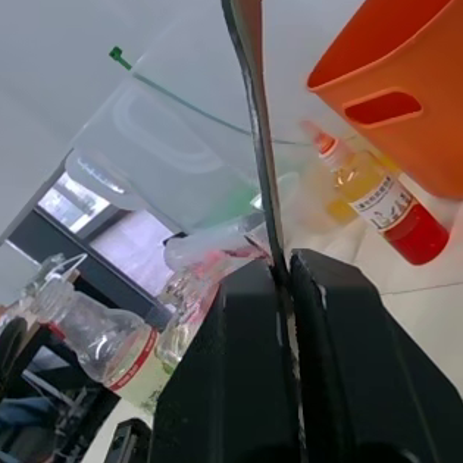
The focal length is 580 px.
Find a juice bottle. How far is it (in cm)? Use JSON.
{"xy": [363, 181], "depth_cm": 43.1}
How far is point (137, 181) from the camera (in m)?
0.735
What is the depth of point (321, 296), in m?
0.075
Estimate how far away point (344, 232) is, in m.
0.556
